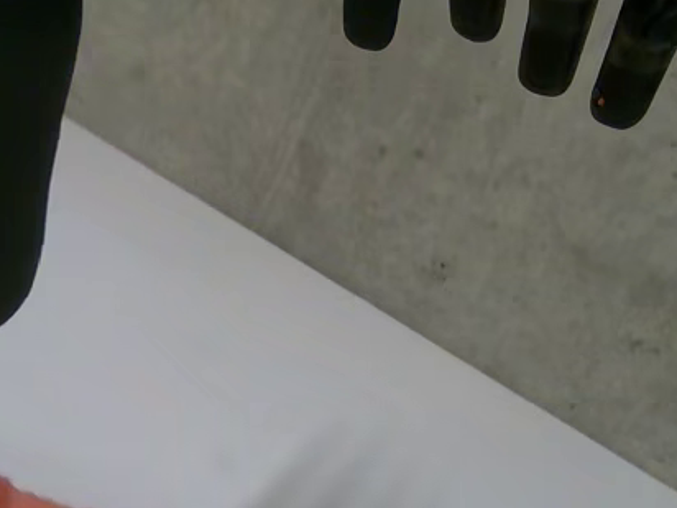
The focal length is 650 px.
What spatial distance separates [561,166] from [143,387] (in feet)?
1.401

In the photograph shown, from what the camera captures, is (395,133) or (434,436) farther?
(395,133)

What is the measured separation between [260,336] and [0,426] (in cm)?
22.3

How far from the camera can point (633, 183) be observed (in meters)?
0.594

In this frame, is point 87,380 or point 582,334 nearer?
point 87,380

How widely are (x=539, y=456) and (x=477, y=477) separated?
10.1 cm

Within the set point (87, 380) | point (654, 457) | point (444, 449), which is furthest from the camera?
point (654, 457)

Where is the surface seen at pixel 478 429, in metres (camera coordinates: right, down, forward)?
(0.123, 0.154, 0.560)

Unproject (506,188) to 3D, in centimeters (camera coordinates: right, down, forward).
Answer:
(16.6, -6.5, 63.7)

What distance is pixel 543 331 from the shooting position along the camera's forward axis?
25.49 inches

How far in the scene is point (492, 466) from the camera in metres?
0.518

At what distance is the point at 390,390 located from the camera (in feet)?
1.806

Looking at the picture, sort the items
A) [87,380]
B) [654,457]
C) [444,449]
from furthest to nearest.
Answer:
[654,457]
[444,449]
[87,380]

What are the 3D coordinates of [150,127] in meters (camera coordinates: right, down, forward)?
(-0.224, -0.151, 0.778)

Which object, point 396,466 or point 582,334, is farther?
point 582,334

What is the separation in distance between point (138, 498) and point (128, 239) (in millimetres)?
299

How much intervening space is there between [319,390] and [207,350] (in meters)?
0.091

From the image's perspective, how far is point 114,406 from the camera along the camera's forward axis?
1.279 feet

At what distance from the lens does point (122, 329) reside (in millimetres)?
458

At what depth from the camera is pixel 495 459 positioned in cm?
52.8

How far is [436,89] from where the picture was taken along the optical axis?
0.647 m

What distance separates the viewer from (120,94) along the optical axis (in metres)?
0.786

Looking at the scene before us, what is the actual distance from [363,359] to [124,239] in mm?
242
